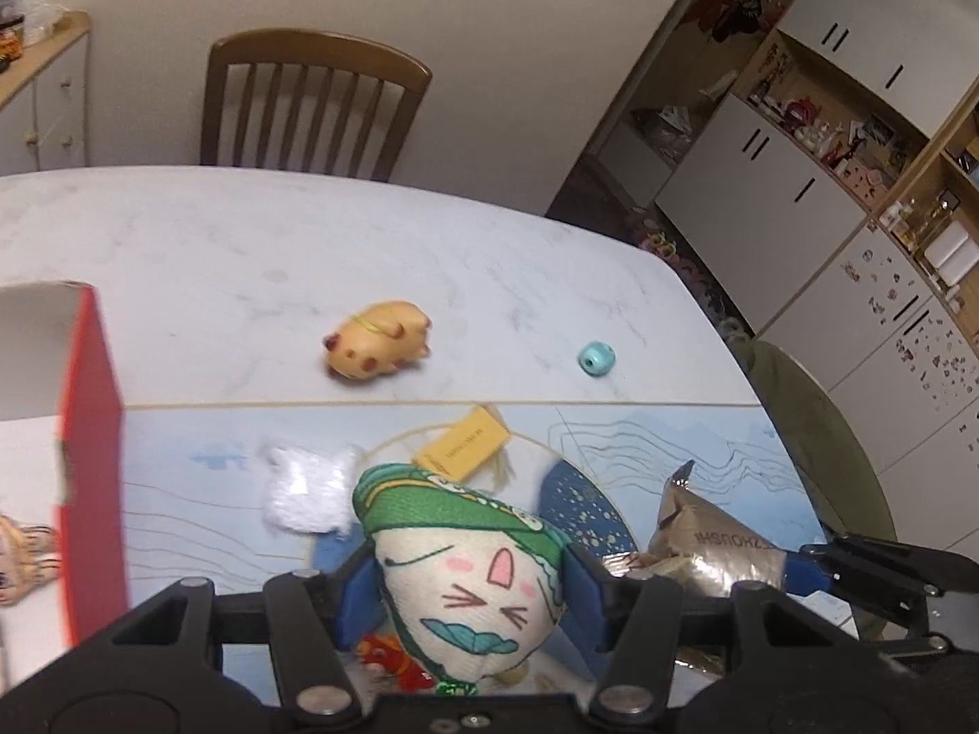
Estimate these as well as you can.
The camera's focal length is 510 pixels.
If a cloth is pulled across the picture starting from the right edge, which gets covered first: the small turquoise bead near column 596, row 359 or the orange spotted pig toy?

The small turquoise bead.

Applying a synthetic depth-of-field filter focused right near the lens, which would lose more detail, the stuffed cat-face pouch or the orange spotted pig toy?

The orange spotted pig toy.

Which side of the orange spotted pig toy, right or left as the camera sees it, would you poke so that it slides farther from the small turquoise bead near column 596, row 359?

Right.

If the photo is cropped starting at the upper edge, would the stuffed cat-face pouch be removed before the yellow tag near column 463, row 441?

No.

